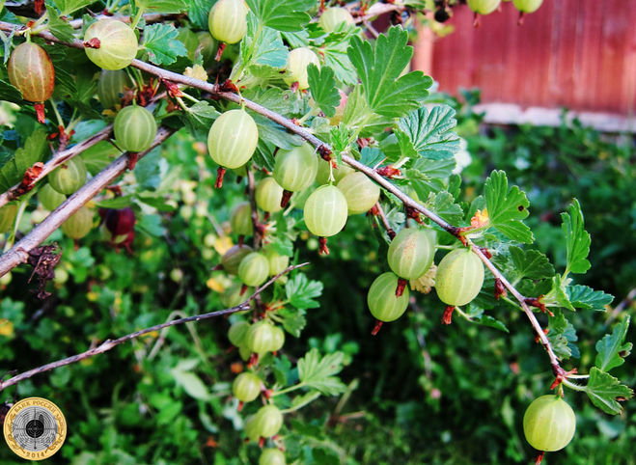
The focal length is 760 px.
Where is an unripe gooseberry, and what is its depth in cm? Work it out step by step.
Pixel: (32, 71)
Opposite edges: (20, 43), (42, 100)
Apparent size = sqrt((42 - 20)**2 + (100 - 43)**2) = 61 px
Actual size ~ 2.0 cm
Distance = focal length * actual size / apparent size = 760 * 2.0 / 61 = 24.9 cm
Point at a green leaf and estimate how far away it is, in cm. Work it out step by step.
Pixel: (388, 72)
Opposite edges: (357, 36), (407, 112)
Apparent size = sqrt((407 - 357)**2 + (112 - 36)**2) = 91 px
Actual size ~ 2.9 cm
Distance = focal length * actual size / apparent size = 760 * 2.9 / 91 = 24.2 cm
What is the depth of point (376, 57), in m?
0.24
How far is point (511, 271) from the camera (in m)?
0.27
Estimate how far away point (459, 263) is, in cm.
24.2
